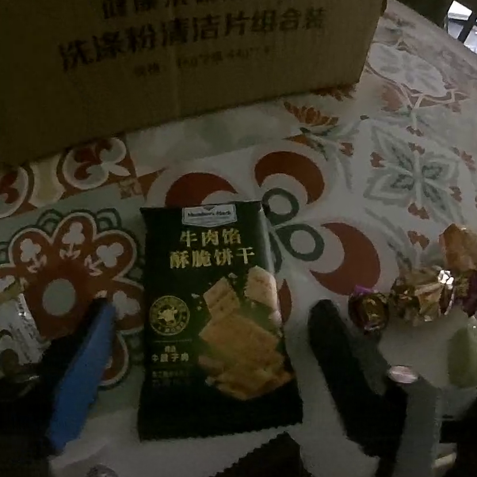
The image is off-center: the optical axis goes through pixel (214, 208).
Relative to the camera, what is the 3D location of the green snack packet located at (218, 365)? Give three values in m along the axes x forward, y left, z up.
Answer: (0.103, -0.002, -0.047)
